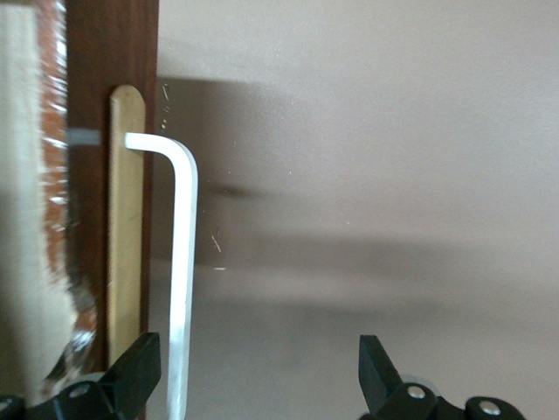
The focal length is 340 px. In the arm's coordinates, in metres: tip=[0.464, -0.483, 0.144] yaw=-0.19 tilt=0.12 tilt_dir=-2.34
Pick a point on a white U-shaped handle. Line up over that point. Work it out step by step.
White U-shaped handle: pixel (179, 155)
Going straight down, the gripper lands at: (282, 249)
Gap right in the picture ≈ -0.031 m
Gap up in the picture ≈ 0.090 m
Picture right, in the arm's axes = (cos(yaw), sin(yaw)) = (cos(-0.19), sin(-0.19)) = (0.982, -0.189)
Picture up, in the arm's axes = (-sin(yaw), cos(yaw)) = (0.189, 0.982)
Move = gap right × picture right + gap up × picture up = -0.031 × (0.982, -0.189) + 0.090 × (0.189, 0.982) = (-0.013, 0.094) m
New position = tip + move = (0.464, -0.483) + (-0.013, 0.094) = (0.451, -0.389) m
Distance to move = √((-0.013)² + 0.094²) = 0.095 m
Already lined up (within 0.02 m)? 0.095 ≥ 0.02, so no
